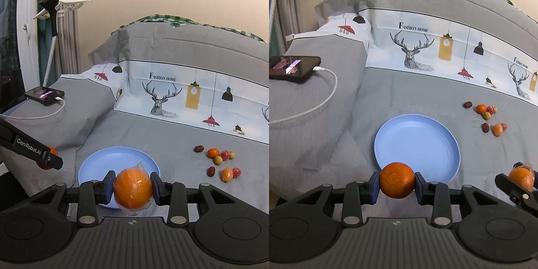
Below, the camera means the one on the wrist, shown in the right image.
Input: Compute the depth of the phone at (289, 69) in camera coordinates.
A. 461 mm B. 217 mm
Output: B.
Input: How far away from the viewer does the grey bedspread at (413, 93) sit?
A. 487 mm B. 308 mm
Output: A.
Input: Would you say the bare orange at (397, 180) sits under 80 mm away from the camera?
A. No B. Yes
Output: A.
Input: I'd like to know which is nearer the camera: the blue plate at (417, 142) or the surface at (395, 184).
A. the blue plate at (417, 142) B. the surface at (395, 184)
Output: B.
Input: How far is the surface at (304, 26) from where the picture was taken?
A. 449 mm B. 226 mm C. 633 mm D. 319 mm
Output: C.
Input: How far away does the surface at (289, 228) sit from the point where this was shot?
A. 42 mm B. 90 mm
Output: A.
